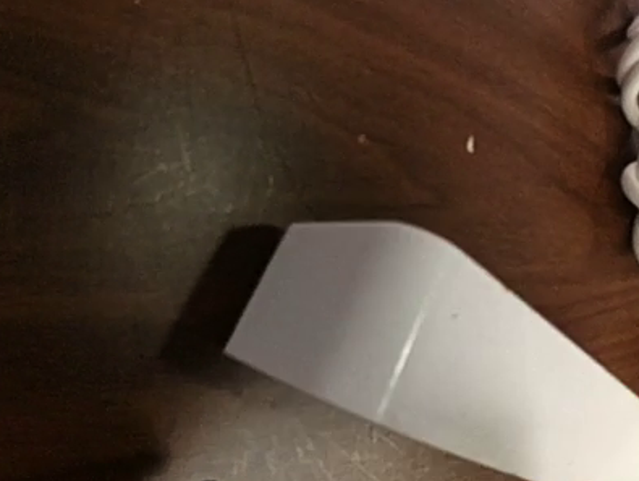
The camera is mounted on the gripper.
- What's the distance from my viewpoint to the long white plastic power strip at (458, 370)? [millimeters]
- 83 millimeters
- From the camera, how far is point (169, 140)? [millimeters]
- 107 millimeters
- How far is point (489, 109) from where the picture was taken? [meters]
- 0.155 meters
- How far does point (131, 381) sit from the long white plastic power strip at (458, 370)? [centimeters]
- 6.5 centimeters
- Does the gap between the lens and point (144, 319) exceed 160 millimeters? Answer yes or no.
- No
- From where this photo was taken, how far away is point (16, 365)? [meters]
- 0.093 meters
